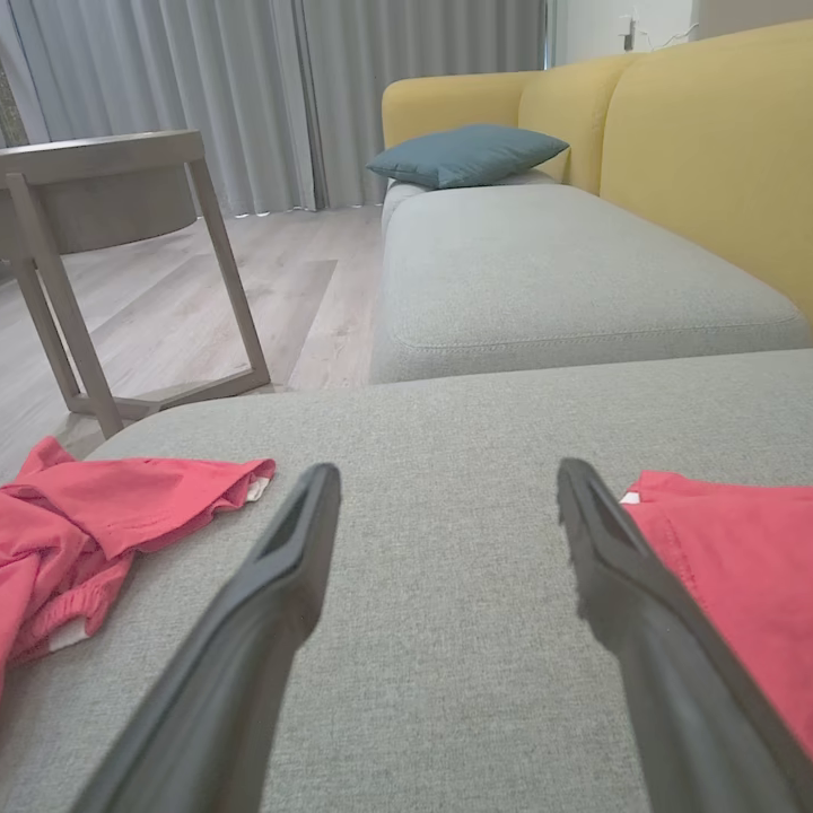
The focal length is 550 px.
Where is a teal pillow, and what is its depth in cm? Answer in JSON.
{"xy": [469, 156], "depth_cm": 164.2}
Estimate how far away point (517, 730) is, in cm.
21.7
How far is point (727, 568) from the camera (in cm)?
22.0
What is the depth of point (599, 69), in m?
1.605
